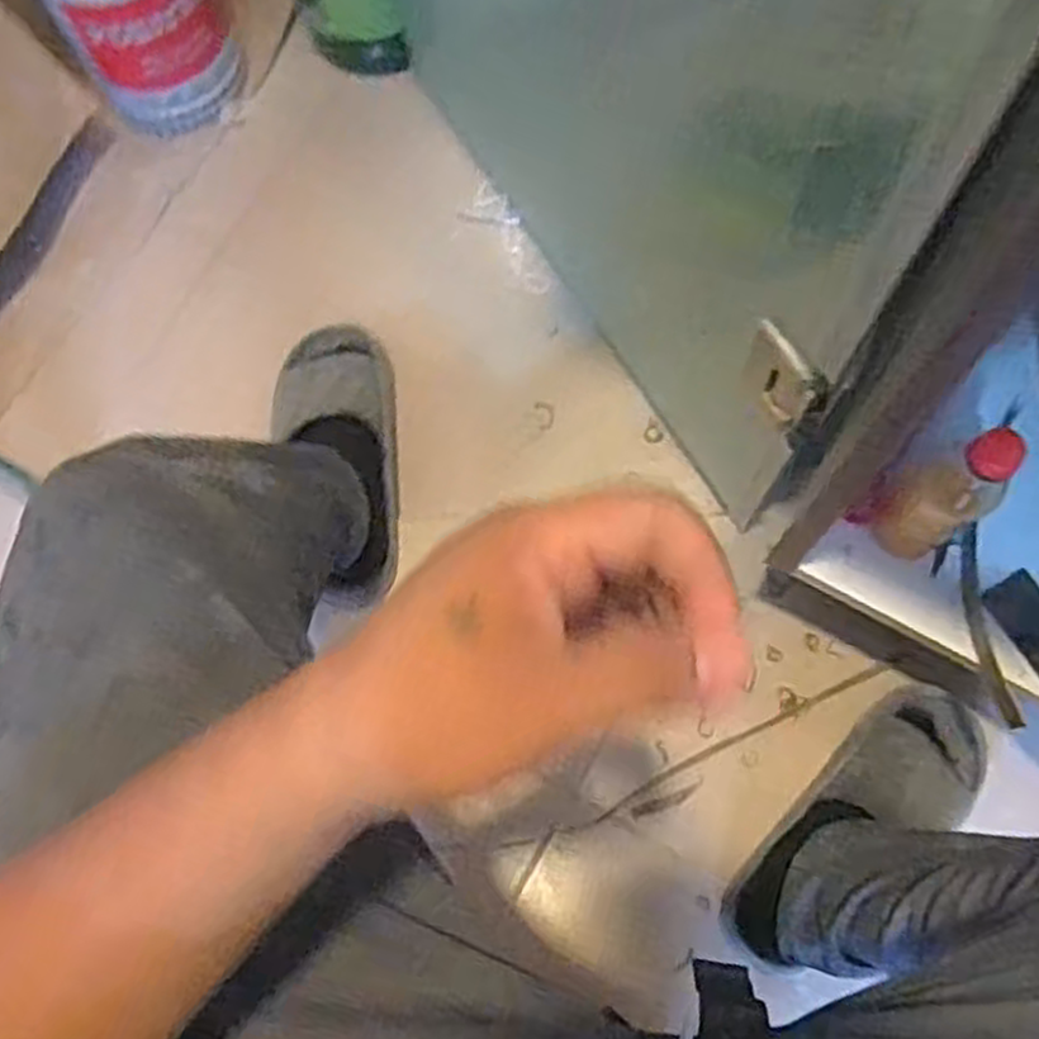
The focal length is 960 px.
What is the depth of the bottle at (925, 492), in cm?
66.2
